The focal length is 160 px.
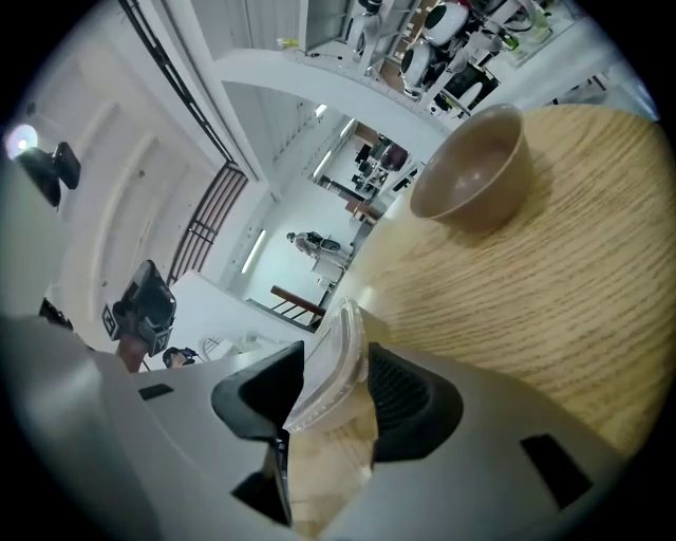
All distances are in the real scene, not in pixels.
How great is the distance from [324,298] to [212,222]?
3.38 meters

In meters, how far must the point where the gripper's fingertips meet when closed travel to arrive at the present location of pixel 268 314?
1.79

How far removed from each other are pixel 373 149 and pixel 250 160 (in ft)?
12.85

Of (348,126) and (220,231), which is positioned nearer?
(220,231)

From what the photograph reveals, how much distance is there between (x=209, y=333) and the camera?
1.40m

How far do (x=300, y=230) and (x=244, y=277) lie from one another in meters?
2.04

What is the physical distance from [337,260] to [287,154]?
2.71 m

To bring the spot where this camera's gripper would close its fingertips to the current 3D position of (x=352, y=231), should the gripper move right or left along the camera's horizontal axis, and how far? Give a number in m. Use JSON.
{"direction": "right", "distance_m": 0.424}

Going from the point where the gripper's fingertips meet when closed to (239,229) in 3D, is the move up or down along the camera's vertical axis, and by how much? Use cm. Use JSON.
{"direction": "up", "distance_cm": 79.6}

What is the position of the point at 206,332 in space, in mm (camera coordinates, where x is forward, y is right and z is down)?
(1396, -1452, 727)

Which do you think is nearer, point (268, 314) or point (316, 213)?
point (268, 314)

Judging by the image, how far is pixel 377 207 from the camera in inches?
161.90

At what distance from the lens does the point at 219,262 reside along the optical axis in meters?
2.82

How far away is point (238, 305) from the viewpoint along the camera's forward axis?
1.53 metres

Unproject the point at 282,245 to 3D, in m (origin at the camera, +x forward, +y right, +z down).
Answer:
(4.259, -1.531, -0.580)

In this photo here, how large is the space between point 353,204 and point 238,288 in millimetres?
4062

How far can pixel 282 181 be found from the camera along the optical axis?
12.943ft

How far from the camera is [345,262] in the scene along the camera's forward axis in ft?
12.44

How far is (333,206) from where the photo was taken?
4.47 m

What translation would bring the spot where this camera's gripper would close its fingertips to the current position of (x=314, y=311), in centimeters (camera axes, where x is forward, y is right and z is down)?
(303.4, -47.2, 85.0)

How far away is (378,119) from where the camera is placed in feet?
2.79

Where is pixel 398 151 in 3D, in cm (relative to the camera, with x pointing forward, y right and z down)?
(141.8, 64.5, -122.0)

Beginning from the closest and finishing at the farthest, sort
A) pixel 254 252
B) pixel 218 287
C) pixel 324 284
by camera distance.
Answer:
1. pixel 218 287
2. pixel 254 252
3. pixel 324 284

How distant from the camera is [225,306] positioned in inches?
58.80

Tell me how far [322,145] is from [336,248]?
4.14 meters

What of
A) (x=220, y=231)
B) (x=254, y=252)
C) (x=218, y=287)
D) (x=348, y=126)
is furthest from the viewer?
(x=348, y=126)

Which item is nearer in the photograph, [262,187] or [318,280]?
[262,187]
